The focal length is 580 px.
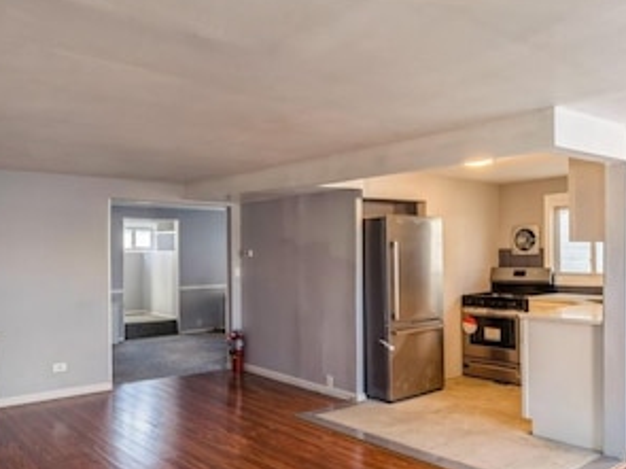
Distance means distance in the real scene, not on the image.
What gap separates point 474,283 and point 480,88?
4446mm

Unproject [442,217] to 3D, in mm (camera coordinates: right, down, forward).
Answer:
(1539, -188, 6715)

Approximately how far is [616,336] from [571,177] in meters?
1.28

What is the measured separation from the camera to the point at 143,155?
510 centimetres

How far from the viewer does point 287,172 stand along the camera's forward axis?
18.2 feet

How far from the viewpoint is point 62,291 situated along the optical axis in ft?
20.0

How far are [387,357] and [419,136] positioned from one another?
2368 mm

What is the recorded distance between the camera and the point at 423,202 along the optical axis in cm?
652

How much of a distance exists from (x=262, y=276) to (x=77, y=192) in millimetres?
2219

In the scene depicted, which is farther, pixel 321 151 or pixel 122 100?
pixel 321 151

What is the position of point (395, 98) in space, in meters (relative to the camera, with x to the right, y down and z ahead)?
(0.47, -0.75, 3.21)

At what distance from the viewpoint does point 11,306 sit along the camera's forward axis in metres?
5.80

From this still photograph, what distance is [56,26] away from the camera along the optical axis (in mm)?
2272

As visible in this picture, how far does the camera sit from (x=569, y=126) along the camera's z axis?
11.3 feet

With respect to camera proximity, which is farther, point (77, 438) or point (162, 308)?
point (162, 308)

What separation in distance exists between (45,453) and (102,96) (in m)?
2.69

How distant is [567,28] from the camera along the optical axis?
2.20 metres

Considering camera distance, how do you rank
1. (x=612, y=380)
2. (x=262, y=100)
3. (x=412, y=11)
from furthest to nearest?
(x=612, y=380), (x=262, y=100), (x=412, y=11)

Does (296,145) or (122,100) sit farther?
(296,145)

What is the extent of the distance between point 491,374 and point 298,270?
249 cm

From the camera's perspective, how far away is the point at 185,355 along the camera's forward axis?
8343mm

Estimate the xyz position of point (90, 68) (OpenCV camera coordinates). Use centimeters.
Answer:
(-103, -76, 278)

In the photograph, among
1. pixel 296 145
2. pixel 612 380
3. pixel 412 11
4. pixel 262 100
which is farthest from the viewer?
pixel 296 145
